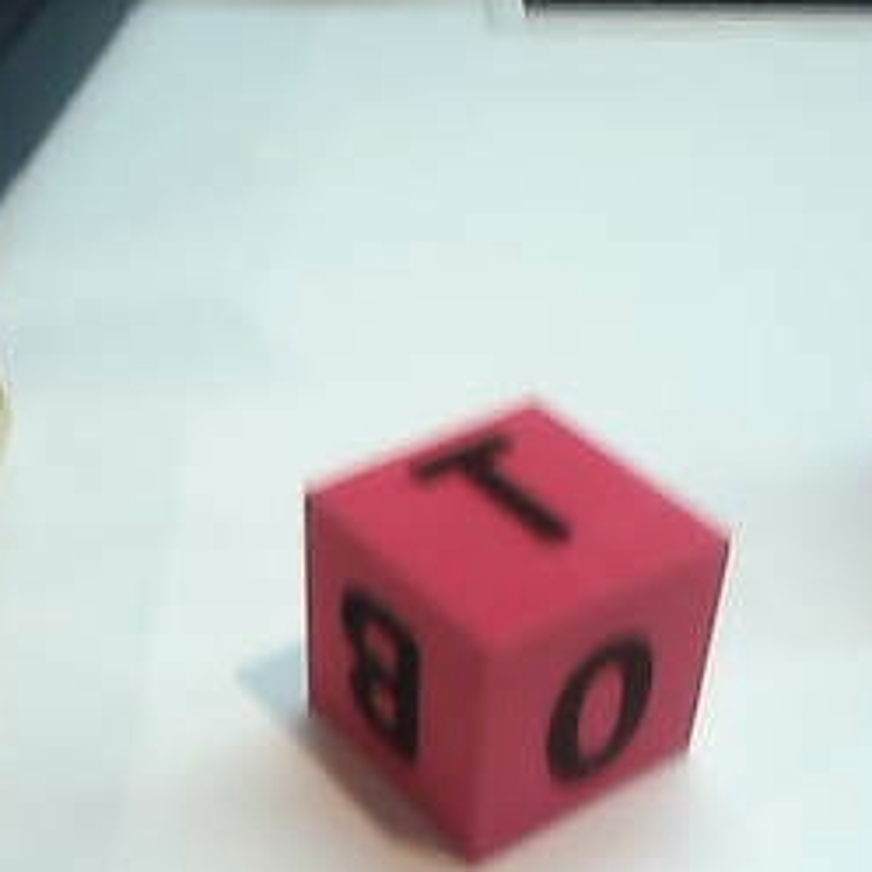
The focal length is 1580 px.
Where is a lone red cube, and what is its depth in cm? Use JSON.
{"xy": [509, 632], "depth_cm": 23.8}
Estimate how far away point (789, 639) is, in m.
0.31
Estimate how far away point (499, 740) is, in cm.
24.9
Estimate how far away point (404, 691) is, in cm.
26.2
